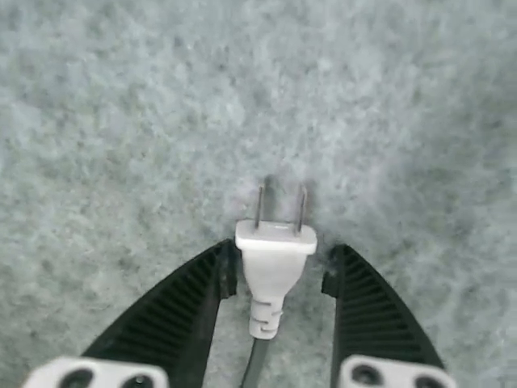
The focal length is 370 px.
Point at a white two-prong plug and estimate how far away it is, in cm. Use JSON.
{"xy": [275, 248], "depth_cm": 10.7}
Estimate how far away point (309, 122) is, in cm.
10.7
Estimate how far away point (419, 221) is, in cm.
12.4
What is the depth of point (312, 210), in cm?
11.9
